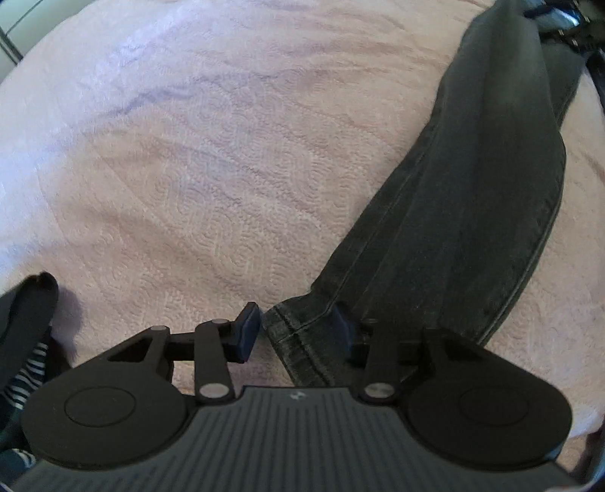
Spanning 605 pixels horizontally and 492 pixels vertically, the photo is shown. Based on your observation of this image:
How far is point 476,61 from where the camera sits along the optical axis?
183mm

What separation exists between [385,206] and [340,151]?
5.0 cm

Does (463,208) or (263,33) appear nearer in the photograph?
(463,208)

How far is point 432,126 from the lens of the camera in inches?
7.10

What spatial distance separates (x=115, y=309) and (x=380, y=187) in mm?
191

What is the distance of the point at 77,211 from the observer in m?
0.180

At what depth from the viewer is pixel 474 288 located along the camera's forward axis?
0.424 feet

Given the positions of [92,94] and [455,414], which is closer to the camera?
[455,414]

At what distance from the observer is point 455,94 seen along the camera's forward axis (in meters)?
0.181

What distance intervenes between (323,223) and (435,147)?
0.301 feet

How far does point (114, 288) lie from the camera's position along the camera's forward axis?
0.158 m

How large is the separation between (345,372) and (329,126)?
6.23 inches

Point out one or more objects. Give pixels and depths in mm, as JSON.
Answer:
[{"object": "pink bedspread", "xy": [211, 159], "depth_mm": 183}]

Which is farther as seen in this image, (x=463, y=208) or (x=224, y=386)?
(x=463, y=208)

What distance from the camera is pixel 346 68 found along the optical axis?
0.679ft

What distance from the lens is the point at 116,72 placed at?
238mm

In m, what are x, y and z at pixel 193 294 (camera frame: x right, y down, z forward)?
(-0.064, 0.028, 0.154)

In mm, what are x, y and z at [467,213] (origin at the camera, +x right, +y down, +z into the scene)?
(96, -19, 142)
